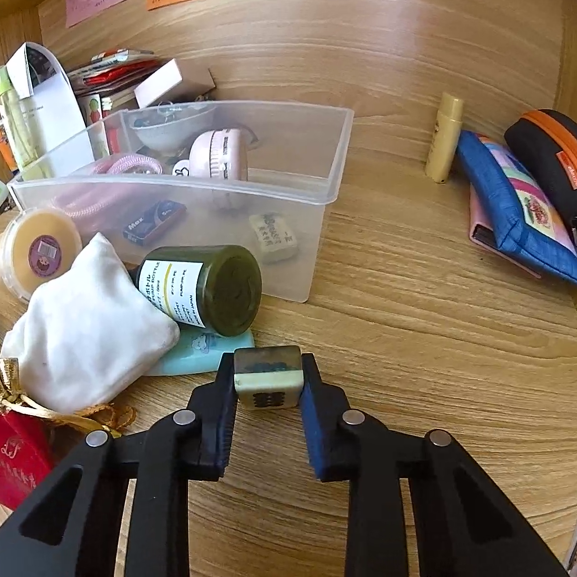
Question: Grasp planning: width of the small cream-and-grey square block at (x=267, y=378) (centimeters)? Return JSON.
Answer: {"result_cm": 2.5}

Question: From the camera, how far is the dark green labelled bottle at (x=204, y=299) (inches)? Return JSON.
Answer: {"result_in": 4.4}

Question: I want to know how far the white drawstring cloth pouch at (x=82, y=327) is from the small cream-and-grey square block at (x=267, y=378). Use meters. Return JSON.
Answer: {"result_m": 0.085}

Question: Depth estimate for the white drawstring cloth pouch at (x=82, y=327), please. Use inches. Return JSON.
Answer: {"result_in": 4.4}

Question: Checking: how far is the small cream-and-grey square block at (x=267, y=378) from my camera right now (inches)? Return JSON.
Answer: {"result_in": 3.9}

